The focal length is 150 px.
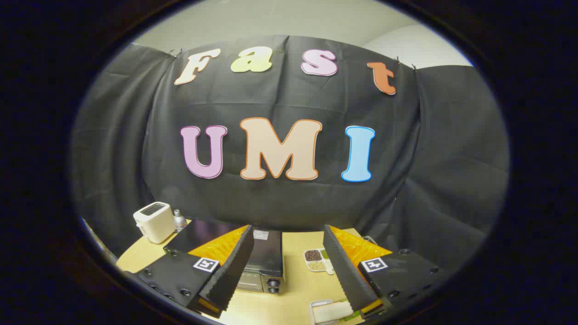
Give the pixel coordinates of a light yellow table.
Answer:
(295, 290)

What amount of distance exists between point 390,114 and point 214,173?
1.01m

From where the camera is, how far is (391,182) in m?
0.74

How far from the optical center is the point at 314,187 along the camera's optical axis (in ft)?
2.33

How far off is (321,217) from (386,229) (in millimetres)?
569

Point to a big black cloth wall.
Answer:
(455, 180)

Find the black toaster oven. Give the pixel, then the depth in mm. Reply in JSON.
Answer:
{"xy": [264, 258], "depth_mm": 314}

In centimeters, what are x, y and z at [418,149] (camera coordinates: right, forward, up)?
(80.7, 68.1, 10.4)

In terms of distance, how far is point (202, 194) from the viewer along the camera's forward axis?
711 mm

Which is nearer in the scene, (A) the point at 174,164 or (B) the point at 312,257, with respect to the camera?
(B) the point at 312,257

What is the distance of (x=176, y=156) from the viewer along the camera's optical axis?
0.68 meters

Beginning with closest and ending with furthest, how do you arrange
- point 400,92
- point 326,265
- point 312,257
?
point 326,265, point 312,257, point 400,92

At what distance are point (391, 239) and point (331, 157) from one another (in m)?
0.82

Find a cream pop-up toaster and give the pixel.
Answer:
[154,222]

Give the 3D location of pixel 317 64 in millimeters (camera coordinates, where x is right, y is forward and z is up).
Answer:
(136, 595, 569)

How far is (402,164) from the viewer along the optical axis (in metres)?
0.73

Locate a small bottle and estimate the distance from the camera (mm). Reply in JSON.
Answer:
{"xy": [179, 220], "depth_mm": 475}

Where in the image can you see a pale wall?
(295, 19)

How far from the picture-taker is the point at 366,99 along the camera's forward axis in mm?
641

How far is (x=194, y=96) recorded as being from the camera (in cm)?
61.2

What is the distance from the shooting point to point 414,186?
67.9cm

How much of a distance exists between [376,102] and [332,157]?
17.09 inches

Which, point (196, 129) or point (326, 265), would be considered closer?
point (326, 265)
